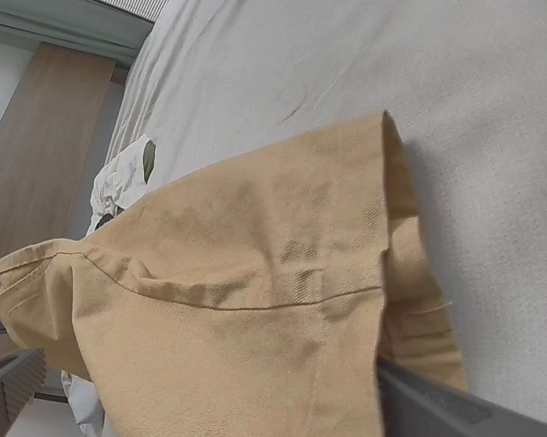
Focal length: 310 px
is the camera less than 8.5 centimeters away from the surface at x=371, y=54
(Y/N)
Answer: N.
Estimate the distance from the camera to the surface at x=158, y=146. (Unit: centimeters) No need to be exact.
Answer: 54 centimeters.
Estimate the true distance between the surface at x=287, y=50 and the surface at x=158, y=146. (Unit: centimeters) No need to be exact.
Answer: 37 centimeters.
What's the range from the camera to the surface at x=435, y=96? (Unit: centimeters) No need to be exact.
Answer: 14 centimeters.
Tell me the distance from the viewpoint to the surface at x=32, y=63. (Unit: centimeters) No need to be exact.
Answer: 101 centimeters.
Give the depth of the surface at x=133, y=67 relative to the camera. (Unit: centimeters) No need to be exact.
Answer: 122 centimeters.
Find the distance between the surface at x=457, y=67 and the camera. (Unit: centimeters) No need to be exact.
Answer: 13 centimeters.
